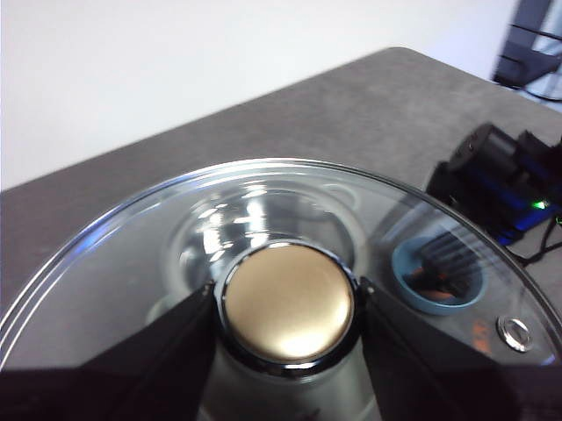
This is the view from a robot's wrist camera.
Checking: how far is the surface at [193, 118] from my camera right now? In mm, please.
Maybe 909 mm.

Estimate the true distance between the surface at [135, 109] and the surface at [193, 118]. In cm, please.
I'd say 13.3 cm.

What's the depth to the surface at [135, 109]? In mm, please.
Looks like 818 mm.

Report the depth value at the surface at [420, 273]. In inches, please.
Somewhere near 7.7 in.

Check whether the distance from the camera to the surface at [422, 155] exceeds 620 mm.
Yes

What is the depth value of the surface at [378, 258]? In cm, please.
Maybe 20.4 cm.

